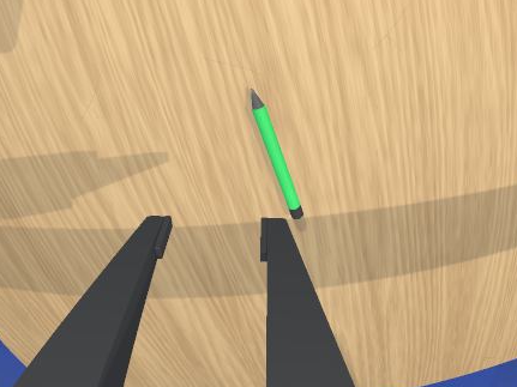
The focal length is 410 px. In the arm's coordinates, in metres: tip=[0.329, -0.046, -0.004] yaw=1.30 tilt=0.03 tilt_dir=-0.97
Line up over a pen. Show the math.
Pen: at (276, 156)
Where the gripper would land: (235, 131)
Gap right in the image ≈ 0.023 m
Gap up in the image ≈ -0.012 m
Image right, in the arm's axes = (cos(yaw), sin(yaw)) = (cos(1.30), sin(1.30)) = (0.267, 0.964)
Image up, in the arm's axes = (-sin(yaw), cos(yaw)) = (-0.964, 0.267)
Move = gap right × image right + gap up × image up = 0.023 × (0.267, 0.964) + (-0.012) × (-0.964, 0.267) = (0.018, 0.019) m
Target = tip + move = (0.329, -0.046) + (0.018, 0.019) = (0.347, -0.027) m
Distance to move = √(0.018² + 0.019²) = 0.026 m
Already lined up (within 0.02 m)? 0.026 ≥ 0.02, so no
